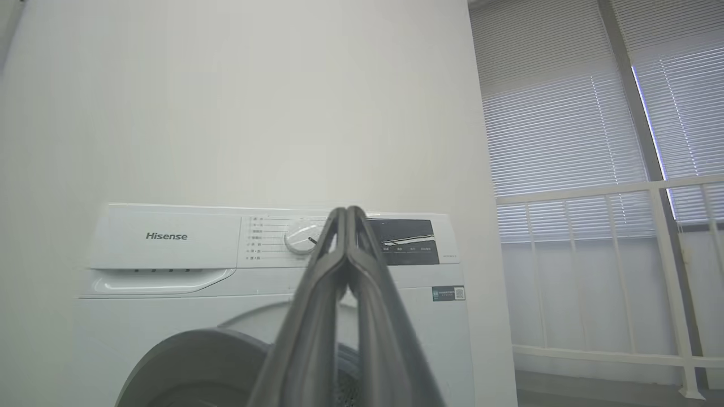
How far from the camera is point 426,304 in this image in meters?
0.472
